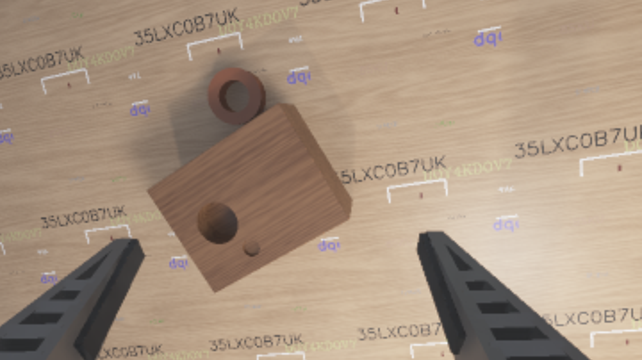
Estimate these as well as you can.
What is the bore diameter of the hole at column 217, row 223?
0.040 metres.
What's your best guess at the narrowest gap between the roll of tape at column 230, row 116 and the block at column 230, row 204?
0.009 metres.
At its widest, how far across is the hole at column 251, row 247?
0.017 metres.
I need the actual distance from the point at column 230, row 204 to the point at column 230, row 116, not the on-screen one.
0.095 metres.
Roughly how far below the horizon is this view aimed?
77 deg.
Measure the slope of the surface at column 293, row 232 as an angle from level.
0 deg.
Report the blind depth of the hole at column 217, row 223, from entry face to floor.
0.025 metres.
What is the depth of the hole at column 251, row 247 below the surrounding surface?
0.005 metres.
